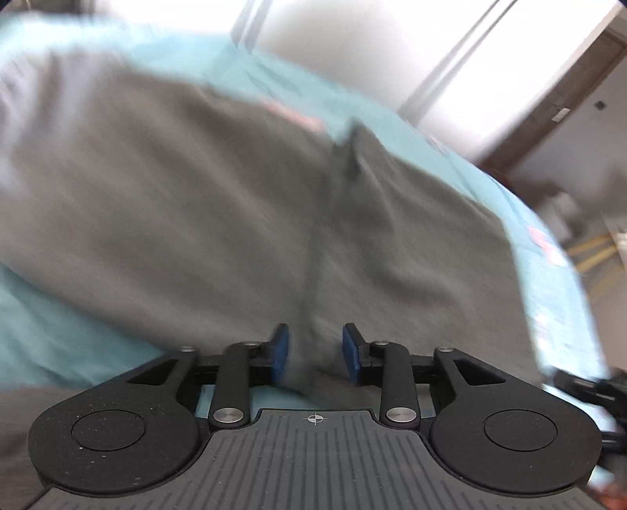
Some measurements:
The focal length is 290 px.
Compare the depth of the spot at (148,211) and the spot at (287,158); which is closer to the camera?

the spot at (148,211)

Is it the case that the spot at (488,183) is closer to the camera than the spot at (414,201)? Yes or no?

no

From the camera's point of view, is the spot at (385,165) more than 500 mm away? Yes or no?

no

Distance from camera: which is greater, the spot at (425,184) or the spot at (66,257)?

the spot at (425,184)

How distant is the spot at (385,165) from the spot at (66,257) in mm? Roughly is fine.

291 mm

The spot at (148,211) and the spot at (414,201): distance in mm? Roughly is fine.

243 mm

